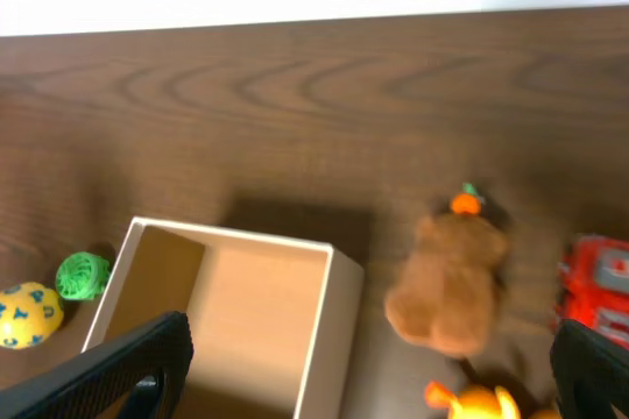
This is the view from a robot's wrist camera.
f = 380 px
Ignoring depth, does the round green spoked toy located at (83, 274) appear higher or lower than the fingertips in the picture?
higher

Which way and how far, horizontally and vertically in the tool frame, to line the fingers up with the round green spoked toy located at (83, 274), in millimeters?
left by 308 mm; down by 163 mm

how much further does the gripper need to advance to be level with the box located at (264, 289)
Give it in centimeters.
23.8 cm

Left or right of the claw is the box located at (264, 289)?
left

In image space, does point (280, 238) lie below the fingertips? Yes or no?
no

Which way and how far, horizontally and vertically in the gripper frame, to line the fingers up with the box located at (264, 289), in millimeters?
left by 103 mm; down by 160 mm

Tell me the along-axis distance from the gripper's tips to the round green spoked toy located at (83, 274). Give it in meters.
0.265 m

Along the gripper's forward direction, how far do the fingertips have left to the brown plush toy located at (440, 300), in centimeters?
14.8 cm

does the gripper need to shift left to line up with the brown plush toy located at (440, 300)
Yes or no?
no

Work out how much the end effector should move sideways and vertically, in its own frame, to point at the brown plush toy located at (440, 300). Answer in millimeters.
right by 53 mm; down by 102 mm

